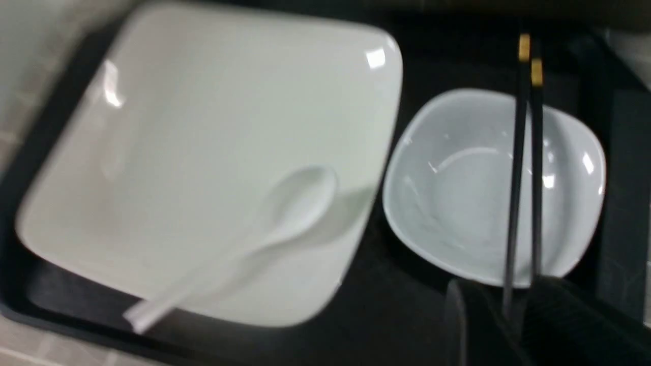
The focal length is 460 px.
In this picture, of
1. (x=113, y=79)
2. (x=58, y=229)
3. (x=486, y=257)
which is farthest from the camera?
(x=113, y=79)

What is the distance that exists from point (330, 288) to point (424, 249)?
2.47 inches

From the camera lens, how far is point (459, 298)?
9.7 cm

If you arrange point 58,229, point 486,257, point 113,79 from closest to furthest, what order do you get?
point 486,257, point 58,229, point 113,79

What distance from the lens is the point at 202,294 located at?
303 mm

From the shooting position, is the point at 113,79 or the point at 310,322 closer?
the point at 310,322

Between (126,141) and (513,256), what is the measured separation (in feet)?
0.936

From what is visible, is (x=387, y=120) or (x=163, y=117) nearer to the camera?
(x=387, y=120)

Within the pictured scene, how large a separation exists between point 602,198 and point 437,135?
0.345ft

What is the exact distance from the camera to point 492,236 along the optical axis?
0.989 ft

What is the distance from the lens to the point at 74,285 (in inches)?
12.88

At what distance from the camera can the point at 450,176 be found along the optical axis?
12.48 inches

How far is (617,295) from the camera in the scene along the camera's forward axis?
10.16 inches

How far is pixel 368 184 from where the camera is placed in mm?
310

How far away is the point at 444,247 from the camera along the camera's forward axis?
0.946ft

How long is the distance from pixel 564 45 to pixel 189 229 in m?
0.303

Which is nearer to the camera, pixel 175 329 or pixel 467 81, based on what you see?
pixel 175 329

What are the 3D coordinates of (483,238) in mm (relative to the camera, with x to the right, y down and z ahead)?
(97, 31, 301)

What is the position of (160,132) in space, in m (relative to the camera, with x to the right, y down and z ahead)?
(-0.132, -0.045, 0.352)

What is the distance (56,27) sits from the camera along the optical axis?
0.413m

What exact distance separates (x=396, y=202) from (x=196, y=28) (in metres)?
0.217

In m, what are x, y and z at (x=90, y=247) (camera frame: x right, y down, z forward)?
(-0.169, 0.039, 0.320)

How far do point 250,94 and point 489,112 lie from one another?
0.175m
